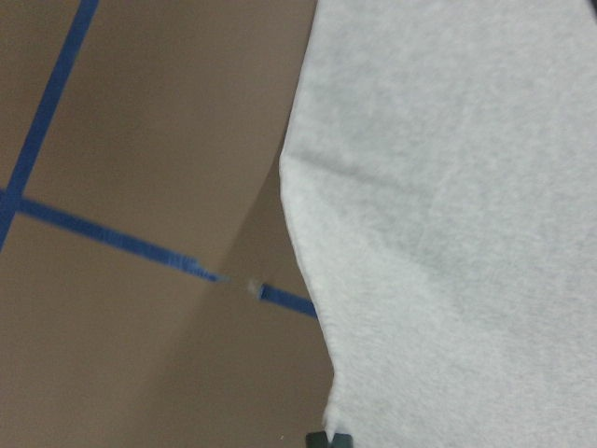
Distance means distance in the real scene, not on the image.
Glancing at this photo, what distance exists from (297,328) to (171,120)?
158 millimetres

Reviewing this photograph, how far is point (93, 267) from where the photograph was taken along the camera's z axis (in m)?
0.273

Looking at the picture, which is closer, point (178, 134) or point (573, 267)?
point (178, 134)

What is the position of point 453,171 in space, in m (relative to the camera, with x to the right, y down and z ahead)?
(0.105, -0.037, 0.295)

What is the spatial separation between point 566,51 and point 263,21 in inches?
8.26

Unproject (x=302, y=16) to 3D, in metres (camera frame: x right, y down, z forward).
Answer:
(0.002, -0.134, 0.276)

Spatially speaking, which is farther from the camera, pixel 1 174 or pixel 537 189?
pixel 537 189

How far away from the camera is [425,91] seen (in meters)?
0.289

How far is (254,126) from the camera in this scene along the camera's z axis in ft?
0.915

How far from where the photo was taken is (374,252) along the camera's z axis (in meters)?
0.285

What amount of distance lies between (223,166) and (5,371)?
0.619 feet

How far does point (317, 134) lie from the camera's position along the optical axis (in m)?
0.283

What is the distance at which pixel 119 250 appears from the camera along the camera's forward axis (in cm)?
27.4

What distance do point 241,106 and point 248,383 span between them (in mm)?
183

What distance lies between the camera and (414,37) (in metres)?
0.285

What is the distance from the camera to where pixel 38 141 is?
10.30 inches

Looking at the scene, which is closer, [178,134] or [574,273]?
[178,134]

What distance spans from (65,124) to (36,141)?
0.020m

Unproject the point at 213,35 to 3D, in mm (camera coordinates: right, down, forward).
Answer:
(-53, -119, 270)

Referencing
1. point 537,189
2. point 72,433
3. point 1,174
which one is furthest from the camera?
point 537,189

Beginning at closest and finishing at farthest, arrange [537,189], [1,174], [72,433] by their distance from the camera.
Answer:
[1,174], [72,433], [537,189]

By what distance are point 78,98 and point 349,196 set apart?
0.585 ft

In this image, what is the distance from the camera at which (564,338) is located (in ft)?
0.962
